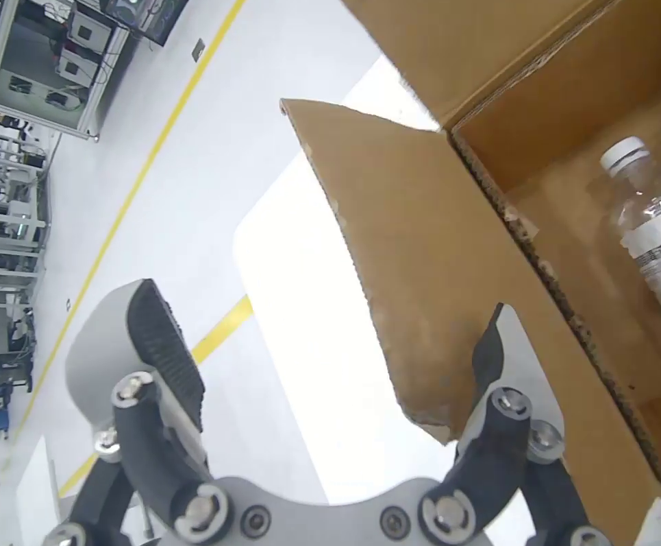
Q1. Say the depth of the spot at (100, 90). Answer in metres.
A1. 2.590 metres

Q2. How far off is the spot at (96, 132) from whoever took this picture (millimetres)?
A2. 2900 millimetres

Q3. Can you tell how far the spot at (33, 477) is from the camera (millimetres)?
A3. 1319 millimetres

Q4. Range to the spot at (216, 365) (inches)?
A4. 62.7 inches

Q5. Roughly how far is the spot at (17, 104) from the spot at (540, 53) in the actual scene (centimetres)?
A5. 360.8 centimetres

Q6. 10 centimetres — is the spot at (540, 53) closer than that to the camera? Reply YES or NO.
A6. NO

